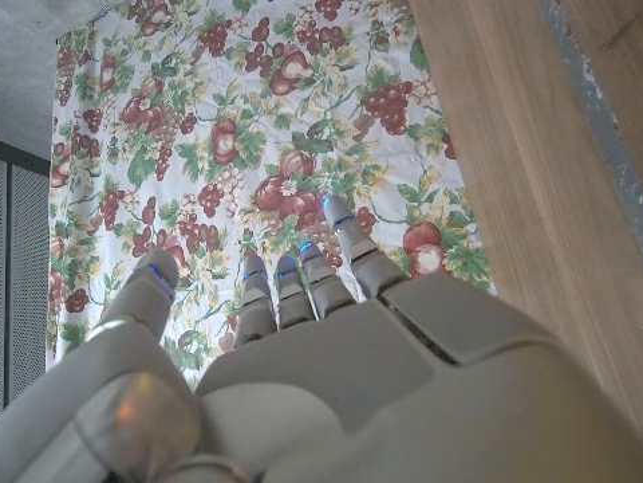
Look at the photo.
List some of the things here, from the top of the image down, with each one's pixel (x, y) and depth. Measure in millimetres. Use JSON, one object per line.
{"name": "floral fruit-print curtain", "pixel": [210, 134], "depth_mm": 613}
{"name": "gray perforated panel", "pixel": [30, 244], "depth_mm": 1292}

